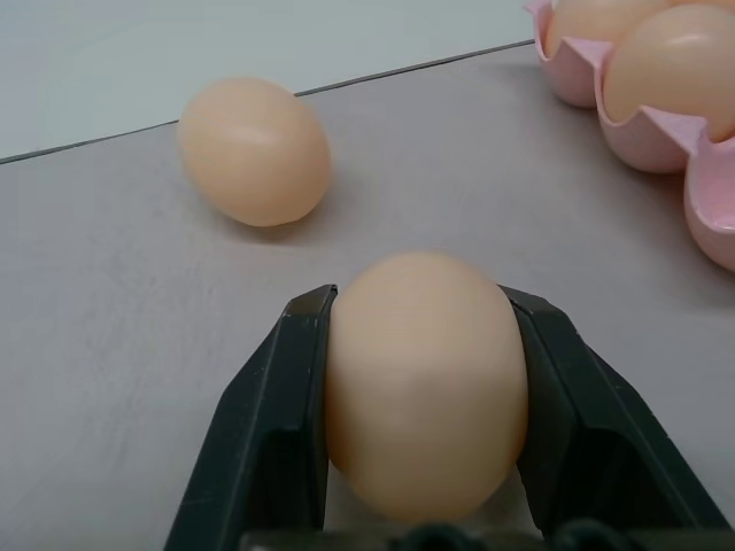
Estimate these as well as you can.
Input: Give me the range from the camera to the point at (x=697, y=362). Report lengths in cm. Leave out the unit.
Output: 11
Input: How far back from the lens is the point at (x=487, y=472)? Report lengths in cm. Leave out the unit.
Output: 7
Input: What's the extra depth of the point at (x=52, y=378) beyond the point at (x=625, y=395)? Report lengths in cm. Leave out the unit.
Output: 4
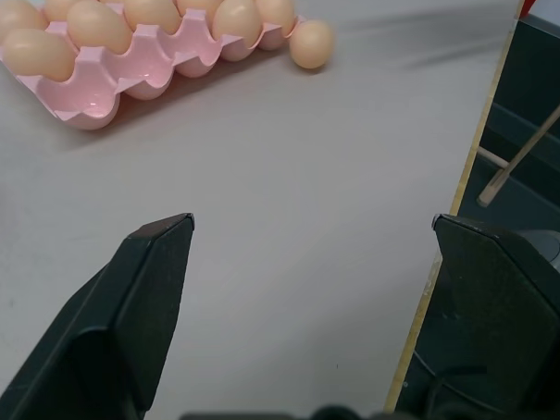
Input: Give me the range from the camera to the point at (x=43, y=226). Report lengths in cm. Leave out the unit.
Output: 20
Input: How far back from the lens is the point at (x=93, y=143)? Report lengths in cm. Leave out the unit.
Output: 24
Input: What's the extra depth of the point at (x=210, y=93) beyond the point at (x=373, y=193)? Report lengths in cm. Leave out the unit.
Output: 4
